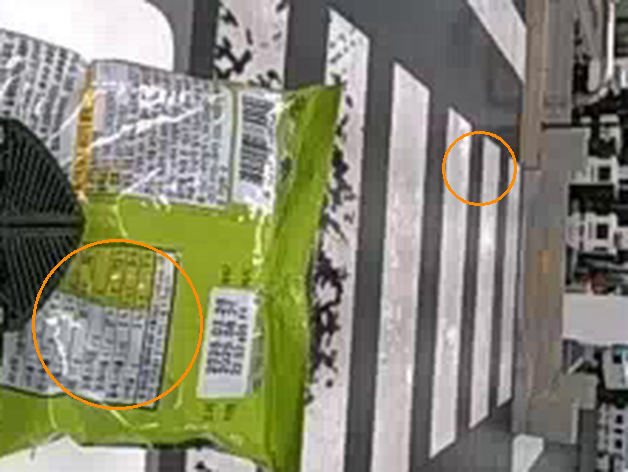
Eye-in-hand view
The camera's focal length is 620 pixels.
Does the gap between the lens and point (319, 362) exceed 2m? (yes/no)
yes
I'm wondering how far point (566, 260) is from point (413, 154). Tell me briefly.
roughly 6.08m
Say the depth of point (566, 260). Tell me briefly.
I'd say 8.77m.
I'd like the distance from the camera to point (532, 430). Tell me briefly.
I'd say 6.18m.
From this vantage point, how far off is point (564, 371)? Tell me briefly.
About 8.49m.
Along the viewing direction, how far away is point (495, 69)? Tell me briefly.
I'd say 5.13m.
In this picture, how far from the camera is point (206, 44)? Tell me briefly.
I'd say 1.86m.
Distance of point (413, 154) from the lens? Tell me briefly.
Looks like 3.49m.
